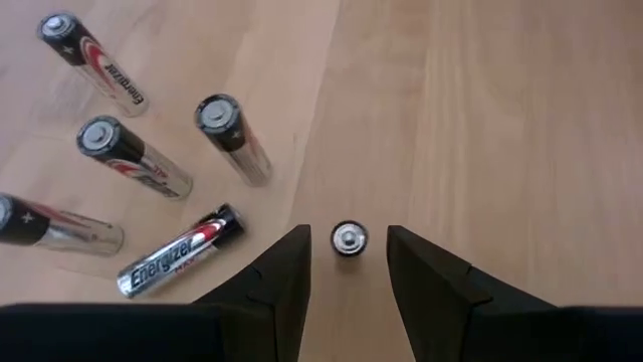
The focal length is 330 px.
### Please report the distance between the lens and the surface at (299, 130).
~15.5 centimeters.

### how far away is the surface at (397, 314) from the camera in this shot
~12.4 centimeters.

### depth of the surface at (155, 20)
~18.6 centimeters.

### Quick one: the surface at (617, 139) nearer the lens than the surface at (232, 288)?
Nope.

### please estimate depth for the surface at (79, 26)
~11.9 centimeters.

